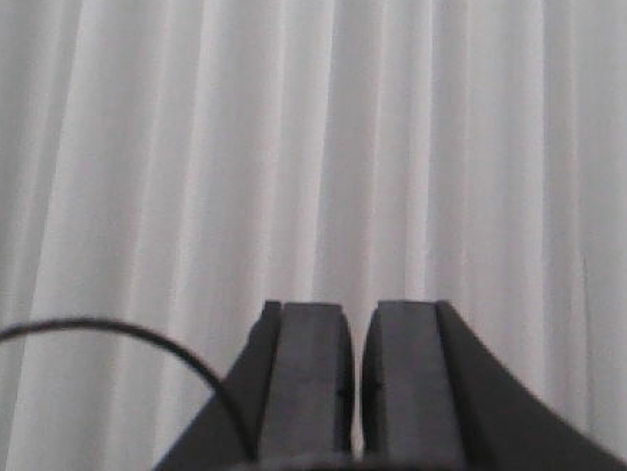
> Determine whether the spot at x=626, y=224 is positioned at a distance of less than 200 cm from the camera. Yes or no?
Yes.
> Tell me the distance between the camera and the spot at x=268, y=252.
85.4 cm.
> Tell me how far into the scene the spot at x=88, y=193 sits, measured from the camera.
88.4 cm.
> What's the range from the camera to the spot at x=504, y=5?
86.0 cm.
> What's the distance to the spot at x=467, y=275 from the camera position?
81.5 cm.
> Quick sanity check: the spot at x=125, y=109 more than 49 cm out from the camera? Yes or no?
Yes.
> depth of the spot at x=236, y=95
87.9 cm.
